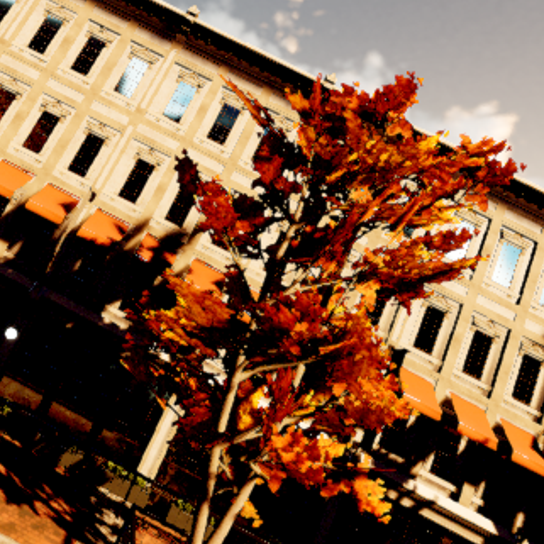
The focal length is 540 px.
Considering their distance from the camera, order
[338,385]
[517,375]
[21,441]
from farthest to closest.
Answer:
[517,375] > [21,441] > [338,385]

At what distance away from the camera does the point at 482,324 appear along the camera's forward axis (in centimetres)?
1851

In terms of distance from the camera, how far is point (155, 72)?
16.7m

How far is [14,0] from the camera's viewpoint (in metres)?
15.7

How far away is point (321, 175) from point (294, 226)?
116 centimetres

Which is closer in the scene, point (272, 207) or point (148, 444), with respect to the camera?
point (272, 207)

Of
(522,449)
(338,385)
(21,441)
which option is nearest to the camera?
(338,385)

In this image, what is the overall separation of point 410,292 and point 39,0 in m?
14.5

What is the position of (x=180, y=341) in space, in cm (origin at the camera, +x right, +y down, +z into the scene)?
(-172, 123, 1026)

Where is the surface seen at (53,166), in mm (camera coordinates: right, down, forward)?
(-6641, -3169, 15461)

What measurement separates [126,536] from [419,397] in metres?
9.33

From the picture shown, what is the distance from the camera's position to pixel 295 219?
1129 centimetres

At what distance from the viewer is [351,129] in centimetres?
1124

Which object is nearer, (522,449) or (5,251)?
(5,251)

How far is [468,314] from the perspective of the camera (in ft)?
60.1

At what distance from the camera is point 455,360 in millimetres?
18061

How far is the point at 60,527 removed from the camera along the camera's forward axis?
36.6 feet

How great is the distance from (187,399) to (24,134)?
991 centimetres

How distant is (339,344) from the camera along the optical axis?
10091 millimetres

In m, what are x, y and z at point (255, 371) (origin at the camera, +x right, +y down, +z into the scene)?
(-0.38, 1.77, 10.69)

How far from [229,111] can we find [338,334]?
9527 mm

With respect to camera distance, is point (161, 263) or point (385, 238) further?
point (385, 238)

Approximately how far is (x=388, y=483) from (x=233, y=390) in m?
8.33
